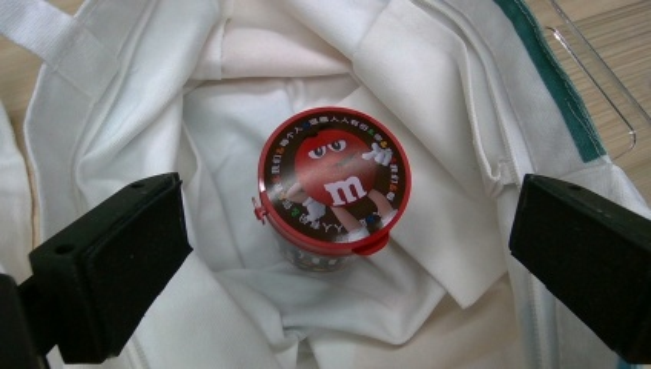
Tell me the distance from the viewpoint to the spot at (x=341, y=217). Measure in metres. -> 0.13 m.
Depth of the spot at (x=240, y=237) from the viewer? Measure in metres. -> 0.21 m.
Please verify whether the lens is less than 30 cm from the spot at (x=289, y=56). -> Yep.
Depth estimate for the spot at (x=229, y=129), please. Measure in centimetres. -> 23 cm.
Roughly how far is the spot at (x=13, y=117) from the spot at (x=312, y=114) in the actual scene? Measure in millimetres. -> 231 mm.
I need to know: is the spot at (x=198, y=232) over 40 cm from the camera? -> Nope.
